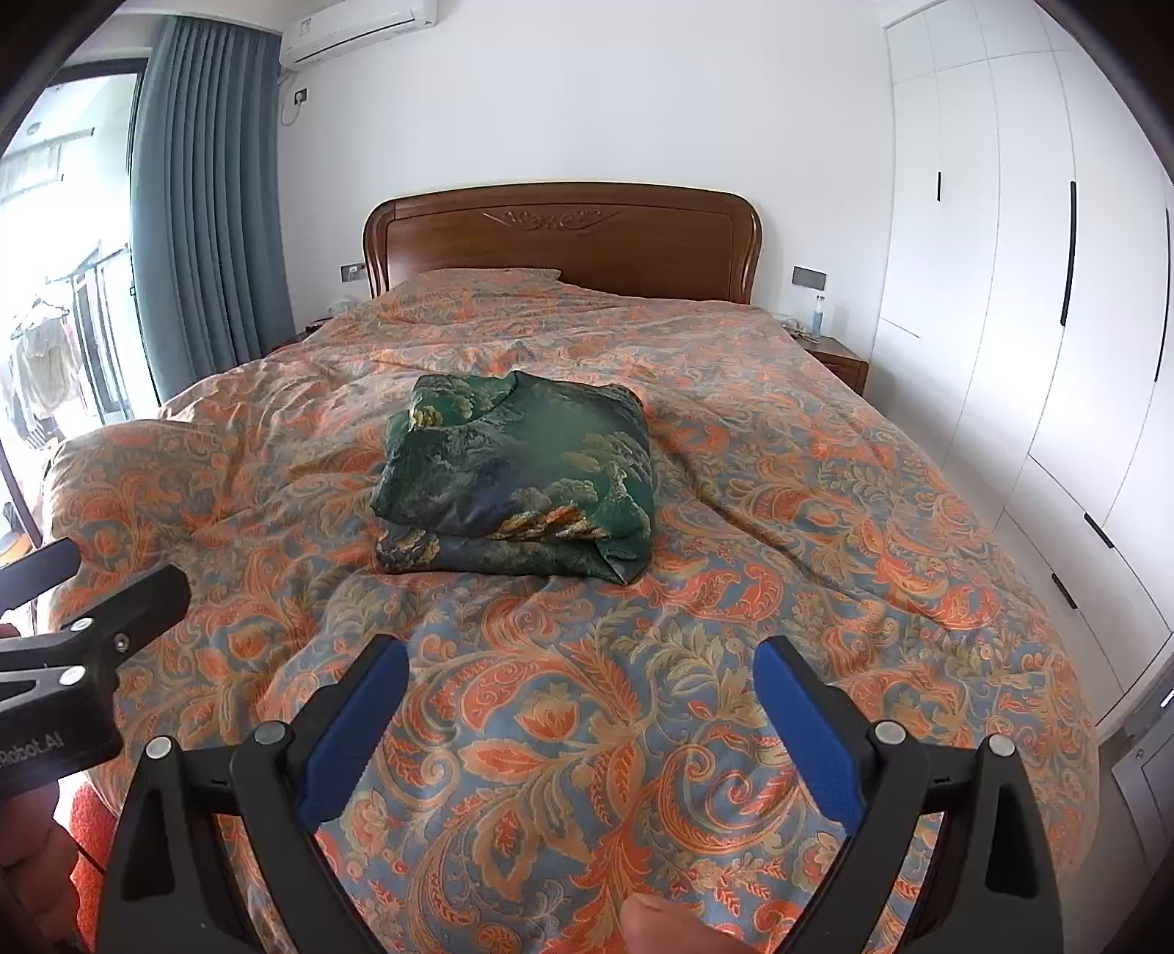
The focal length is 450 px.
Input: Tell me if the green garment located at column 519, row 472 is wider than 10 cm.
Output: Yes.
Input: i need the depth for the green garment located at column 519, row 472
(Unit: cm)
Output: ~38.0 cm.
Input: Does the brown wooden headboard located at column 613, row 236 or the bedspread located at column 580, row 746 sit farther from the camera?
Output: The brown wooden headboard.
